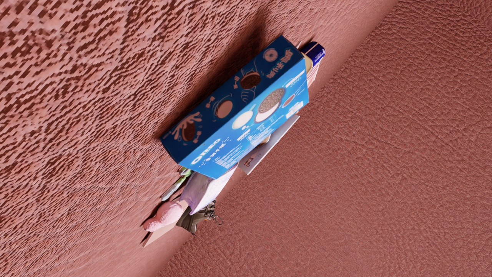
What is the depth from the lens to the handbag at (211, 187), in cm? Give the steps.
Edges: (237, 163), (190, 213)
Physical size parallel to the image plane ~ 18.0 cm
Apparent size = sqrt((237 - 190)**2 + (213 - 163)**2) = 69 px
Focal length ~ 350 px
Depth = focal length * physical size / apparent size = 350 * 18.0 / 69 = 91.3 cm
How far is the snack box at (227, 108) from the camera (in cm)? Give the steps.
Edges: (176, 163), (303, 55)
Physical size parallel to the image plane ~ 27.8 cm
Apparent size = sqrt((303 - 176)**2 + (163 - 55)**2) = 167 px
Depth = focal length * physical size / apparent size = 350 * 27.8 / 167 = 58.3 cm
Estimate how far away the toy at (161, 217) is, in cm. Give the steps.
Edges: (142, 226), (183, 207)
Physical size parallel to the image plane ~ 11.2 cm
Apparent size = sqrt((183 - 142)**2 + (226 - 207)**2) = 45 px
Depth = focal length * physical size / apparent size = 350 * 11.2 / 45 = 87.1 cm
